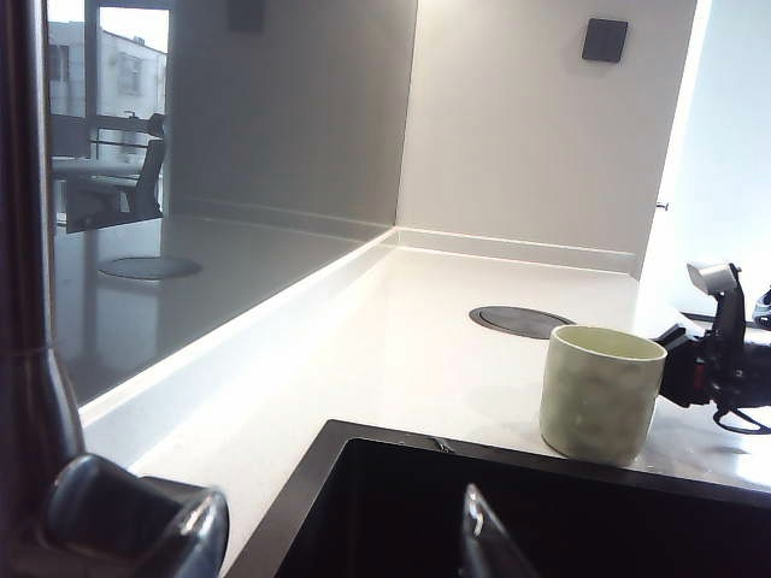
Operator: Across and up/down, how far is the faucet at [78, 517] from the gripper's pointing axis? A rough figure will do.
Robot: Left by 7 centimetres / down by 4 centimetres
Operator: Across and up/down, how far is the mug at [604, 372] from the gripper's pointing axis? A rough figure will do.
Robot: Right by 17 centimetres / down by 18 centimetres
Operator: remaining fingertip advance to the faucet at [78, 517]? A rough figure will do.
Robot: 3 centimetres
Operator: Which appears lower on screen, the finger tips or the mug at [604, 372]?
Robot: The finger tips
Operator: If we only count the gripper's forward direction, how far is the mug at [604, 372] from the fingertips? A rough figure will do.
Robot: 27 centimetres
